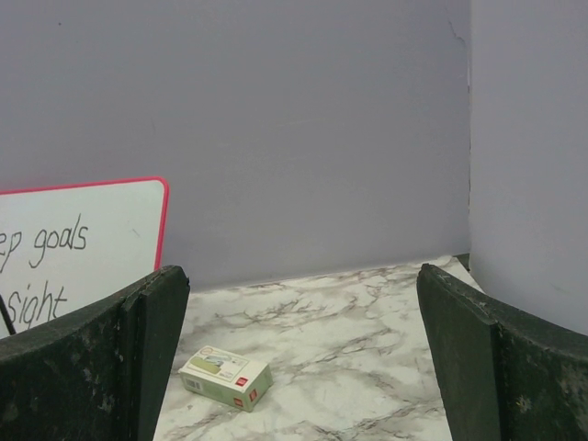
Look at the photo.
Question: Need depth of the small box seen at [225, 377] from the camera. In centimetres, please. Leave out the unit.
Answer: 51.2

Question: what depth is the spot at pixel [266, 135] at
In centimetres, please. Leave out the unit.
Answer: 69.3

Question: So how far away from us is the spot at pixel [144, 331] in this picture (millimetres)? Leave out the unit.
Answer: 111

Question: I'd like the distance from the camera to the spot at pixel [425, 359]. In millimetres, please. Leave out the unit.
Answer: 531

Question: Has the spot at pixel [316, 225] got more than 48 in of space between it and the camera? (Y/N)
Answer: N

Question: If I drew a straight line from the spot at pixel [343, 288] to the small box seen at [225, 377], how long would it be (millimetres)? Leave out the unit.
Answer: 284

